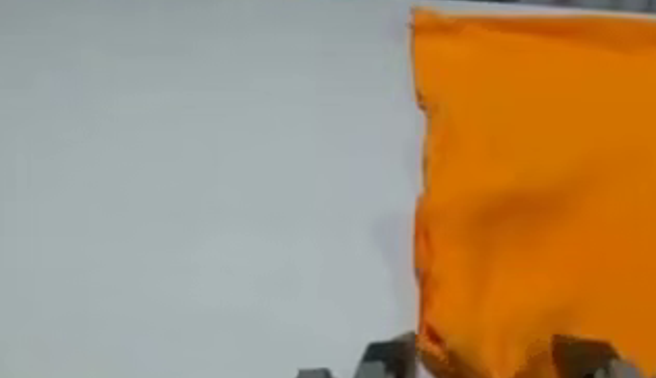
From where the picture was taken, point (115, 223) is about 13 in away.
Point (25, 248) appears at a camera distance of 12 in.
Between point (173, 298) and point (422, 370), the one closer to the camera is point (422, 370).
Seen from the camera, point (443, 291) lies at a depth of 10 in.
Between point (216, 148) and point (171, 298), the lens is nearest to point (171, 298).
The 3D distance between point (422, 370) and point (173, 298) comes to 4 in.
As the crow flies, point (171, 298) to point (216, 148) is 5 in.
